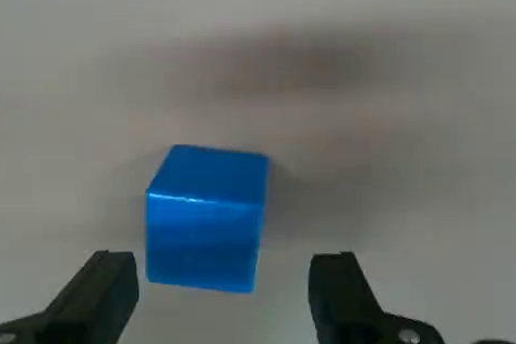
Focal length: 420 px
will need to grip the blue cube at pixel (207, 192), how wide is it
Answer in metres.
0.048

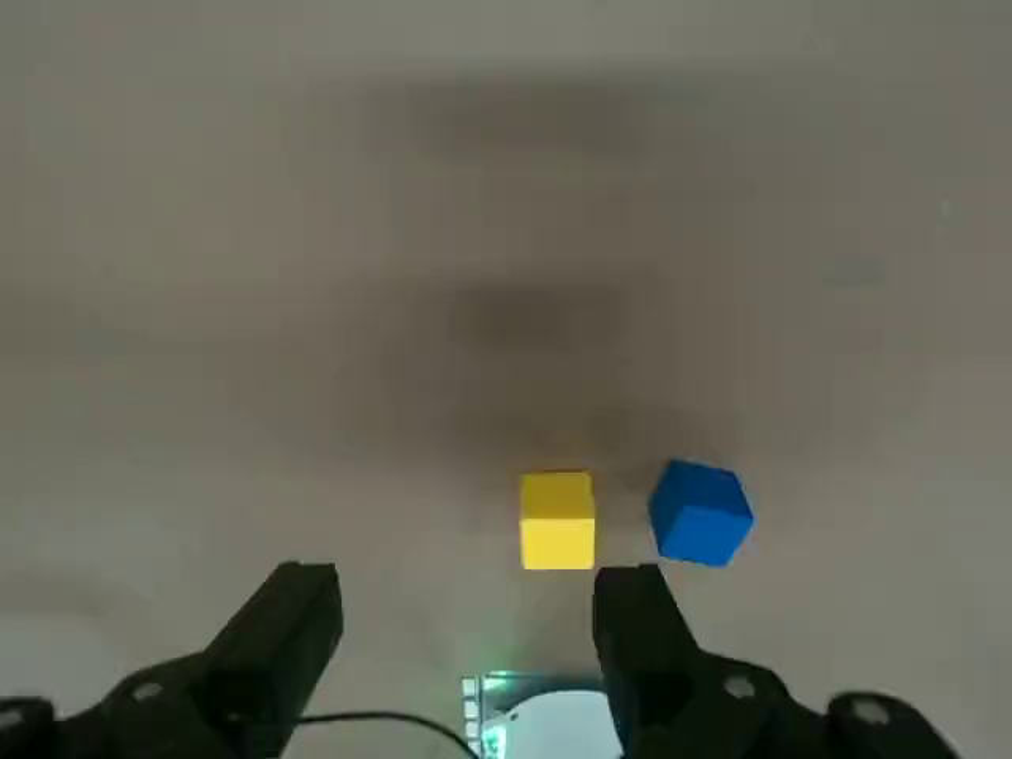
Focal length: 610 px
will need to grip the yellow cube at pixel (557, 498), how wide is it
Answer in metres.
0.047

